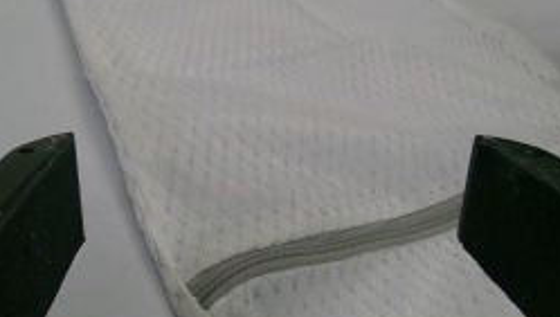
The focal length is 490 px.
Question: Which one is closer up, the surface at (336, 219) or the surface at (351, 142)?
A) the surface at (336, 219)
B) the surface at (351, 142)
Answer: A

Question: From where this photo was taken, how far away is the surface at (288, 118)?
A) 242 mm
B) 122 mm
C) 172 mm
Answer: A

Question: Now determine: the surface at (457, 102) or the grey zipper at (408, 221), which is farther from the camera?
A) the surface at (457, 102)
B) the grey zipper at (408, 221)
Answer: A

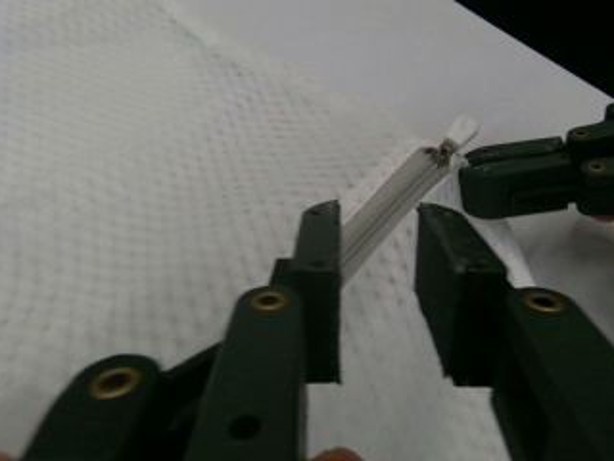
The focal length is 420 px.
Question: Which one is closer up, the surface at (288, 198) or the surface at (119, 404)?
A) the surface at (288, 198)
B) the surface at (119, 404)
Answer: B

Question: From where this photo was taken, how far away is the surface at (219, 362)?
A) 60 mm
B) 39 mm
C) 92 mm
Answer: A

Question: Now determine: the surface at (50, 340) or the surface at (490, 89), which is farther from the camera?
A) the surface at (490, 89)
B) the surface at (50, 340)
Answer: A

